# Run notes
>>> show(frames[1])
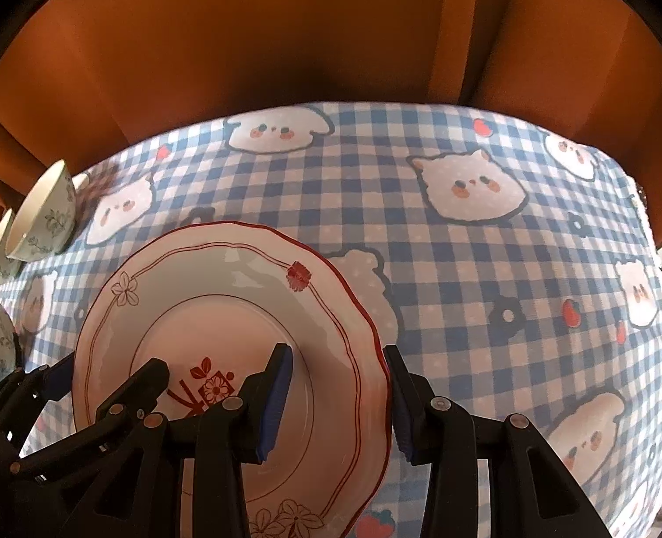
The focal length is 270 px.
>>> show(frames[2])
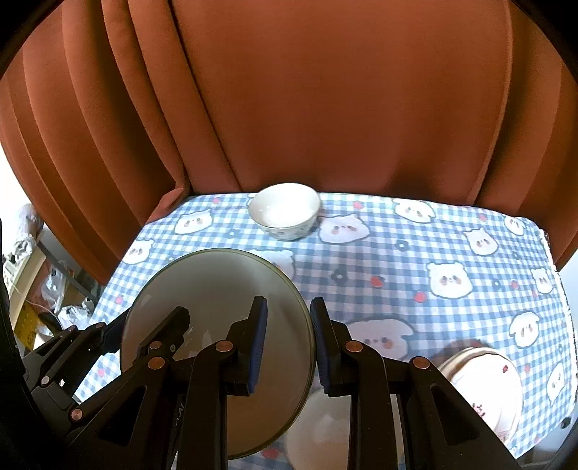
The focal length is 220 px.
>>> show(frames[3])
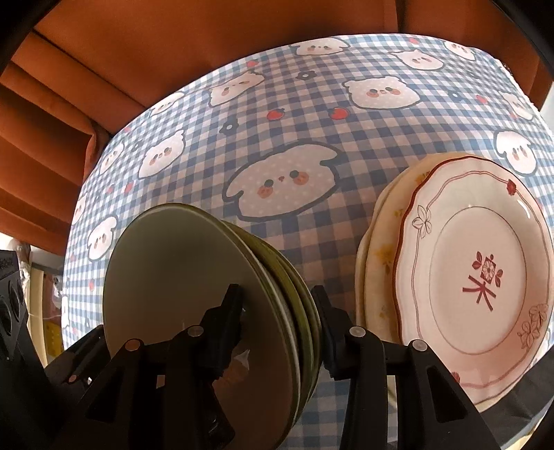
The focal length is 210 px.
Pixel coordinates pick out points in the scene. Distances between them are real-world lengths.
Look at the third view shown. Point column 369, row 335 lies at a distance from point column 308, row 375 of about 3 centimeters.
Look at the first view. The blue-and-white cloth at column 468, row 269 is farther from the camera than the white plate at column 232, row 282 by 3 centimeters.
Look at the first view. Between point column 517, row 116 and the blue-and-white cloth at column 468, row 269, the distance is 23 centimeters.
